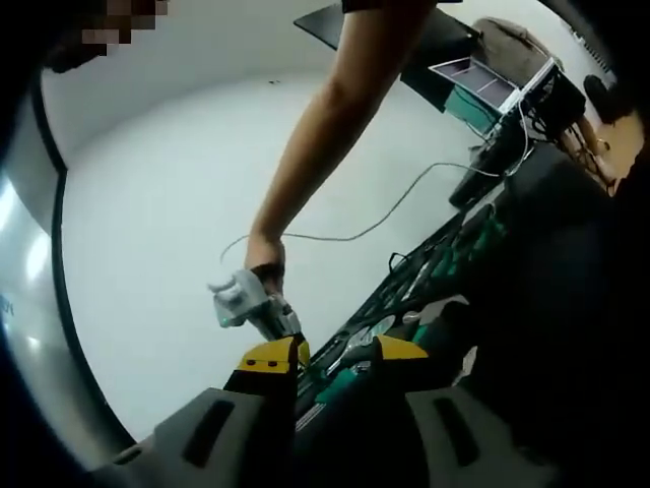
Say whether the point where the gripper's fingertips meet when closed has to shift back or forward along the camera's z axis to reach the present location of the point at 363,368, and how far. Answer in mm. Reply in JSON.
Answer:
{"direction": "forward", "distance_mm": 62}

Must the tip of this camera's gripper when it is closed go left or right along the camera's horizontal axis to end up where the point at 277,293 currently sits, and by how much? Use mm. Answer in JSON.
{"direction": "left", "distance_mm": 75}

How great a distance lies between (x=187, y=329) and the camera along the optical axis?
488mm

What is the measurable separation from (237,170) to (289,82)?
46.83 inches

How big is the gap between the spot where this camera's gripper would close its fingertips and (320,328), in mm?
543

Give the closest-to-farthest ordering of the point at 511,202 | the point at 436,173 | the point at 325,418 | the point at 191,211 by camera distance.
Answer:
the point at 325,418 < the point at 511,202 < the point at 191,211 < the point at 436,173

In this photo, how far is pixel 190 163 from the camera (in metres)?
0.754

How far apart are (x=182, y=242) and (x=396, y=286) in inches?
25.97

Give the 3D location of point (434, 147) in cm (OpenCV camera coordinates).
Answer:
(83.4, -75.9, 143.4)

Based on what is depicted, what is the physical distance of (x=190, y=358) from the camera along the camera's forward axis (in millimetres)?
452

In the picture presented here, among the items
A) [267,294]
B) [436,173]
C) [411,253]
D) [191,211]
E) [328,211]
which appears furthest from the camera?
[436,173]

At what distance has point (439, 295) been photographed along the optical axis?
197 mm

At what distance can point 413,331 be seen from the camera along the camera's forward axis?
0.176m

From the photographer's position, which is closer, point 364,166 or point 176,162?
point 176,162

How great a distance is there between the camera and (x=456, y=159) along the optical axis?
4.889ft

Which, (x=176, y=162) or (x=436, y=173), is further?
(x=436, y=173)

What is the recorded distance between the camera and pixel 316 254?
0.741 m

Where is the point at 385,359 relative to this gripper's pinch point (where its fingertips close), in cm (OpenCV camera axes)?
(2.8, 0.2, -3.9)

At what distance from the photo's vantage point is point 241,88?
3.871 ft

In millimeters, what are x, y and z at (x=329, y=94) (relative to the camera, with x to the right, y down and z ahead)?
(1, -196, 232)

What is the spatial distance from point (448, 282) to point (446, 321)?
0.254ft

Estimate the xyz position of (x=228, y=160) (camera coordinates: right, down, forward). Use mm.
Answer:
(-448, -372, 829)

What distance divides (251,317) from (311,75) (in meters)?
2.165

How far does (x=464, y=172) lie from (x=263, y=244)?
1.852 metres

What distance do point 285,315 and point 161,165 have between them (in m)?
0.914

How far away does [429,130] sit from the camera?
5.122 feet

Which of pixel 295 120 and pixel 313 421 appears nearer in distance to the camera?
pixel 313 421
